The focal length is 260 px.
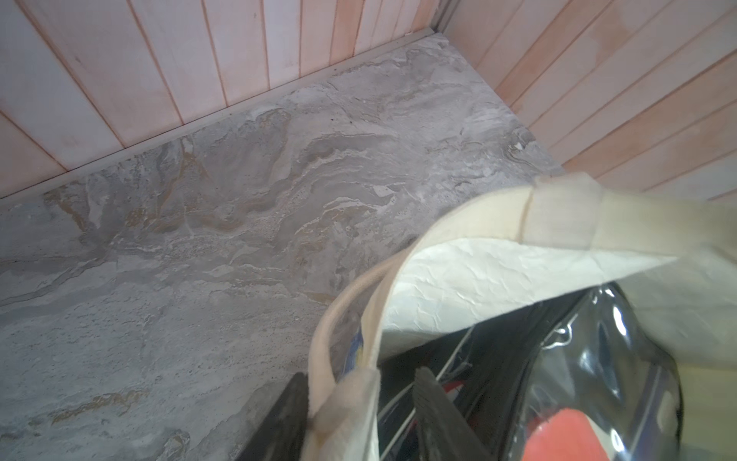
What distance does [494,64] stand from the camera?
595 mm

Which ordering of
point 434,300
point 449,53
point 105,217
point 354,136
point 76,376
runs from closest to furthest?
point 434,300 → point 76,376 → point 105,217 → point 354,136 → point 449,53

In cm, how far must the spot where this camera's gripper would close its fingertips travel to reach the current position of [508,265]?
10.7

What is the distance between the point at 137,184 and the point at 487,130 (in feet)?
1.942

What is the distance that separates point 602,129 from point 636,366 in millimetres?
536

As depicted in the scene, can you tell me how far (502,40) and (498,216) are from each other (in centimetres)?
61.5

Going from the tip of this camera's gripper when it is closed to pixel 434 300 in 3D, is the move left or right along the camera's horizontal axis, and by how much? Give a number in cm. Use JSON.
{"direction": "right", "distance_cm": 4.9}

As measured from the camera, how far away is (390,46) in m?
0.531

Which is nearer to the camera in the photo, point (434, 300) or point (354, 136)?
point (434, 300)

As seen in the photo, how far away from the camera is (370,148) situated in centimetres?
42.4

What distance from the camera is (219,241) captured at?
0.311m

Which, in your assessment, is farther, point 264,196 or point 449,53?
point 449,53

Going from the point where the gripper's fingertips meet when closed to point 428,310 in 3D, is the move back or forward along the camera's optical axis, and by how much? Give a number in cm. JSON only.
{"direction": "forward", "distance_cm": 8.7}

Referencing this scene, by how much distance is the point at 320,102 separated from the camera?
1.394 ft

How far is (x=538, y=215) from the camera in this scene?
13.9 centimetres

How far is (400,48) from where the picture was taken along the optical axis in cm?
53.8

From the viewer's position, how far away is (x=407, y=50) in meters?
0.540

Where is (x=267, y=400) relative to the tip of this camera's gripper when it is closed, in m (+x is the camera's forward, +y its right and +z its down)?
(0.179, -0.101, 0.113)

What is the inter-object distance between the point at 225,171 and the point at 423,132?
0.338 m

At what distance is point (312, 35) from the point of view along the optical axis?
405 mm

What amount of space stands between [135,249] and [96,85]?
0.166 m

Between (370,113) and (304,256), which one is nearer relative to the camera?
(304,256)

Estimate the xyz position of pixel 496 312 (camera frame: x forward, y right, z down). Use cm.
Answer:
(17.7, 9.2, 4.9)

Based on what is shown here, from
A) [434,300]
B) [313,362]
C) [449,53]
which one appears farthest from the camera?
[449,53]

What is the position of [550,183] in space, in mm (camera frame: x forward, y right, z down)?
(141, 103, -27)

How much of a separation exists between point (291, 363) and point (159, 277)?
16.9cm

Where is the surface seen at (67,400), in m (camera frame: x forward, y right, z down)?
(0.231, -0.266, 0.139)
